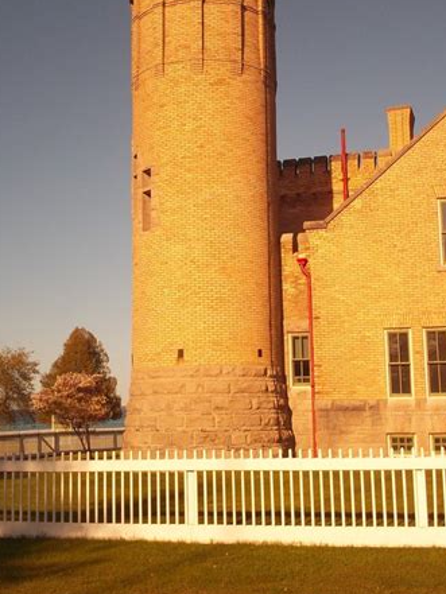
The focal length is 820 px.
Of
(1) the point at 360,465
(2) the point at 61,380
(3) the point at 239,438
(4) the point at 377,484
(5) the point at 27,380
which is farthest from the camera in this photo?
(5) the point at 27,380

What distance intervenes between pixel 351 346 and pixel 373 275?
2.07 m

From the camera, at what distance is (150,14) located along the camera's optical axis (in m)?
23.8

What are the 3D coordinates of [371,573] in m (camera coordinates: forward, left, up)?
(9.05, -1.61, -3.00)

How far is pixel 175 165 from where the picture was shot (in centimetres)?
2268

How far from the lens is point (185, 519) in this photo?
11.5 metres

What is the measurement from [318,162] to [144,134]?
8132mm

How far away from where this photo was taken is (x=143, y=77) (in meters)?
23.7

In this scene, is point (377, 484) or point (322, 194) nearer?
point (377, 484)

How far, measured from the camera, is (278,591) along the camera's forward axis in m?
8.25

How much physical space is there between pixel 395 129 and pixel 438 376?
12.7 m

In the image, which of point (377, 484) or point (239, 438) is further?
point (239, 438)

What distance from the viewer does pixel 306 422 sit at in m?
22.9

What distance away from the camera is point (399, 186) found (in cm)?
2281

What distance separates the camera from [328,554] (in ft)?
33.3

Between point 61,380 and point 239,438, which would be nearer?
point 239,438

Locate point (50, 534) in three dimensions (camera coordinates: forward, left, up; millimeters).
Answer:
(11981, 2490, -3418)

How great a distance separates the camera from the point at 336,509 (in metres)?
12.5

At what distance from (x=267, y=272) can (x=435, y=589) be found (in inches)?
605

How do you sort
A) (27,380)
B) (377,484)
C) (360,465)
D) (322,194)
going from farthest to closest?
1. (27,380)
2. (322,194)
3. (377,484)
4. (360,465)

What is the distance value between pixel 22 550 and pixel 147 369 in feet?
38.1

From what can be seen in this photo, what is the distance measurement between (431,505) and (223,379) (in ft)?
31.8

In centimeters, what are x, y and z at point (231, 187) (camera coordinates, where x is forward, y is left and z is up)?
(2268, -23, 304)
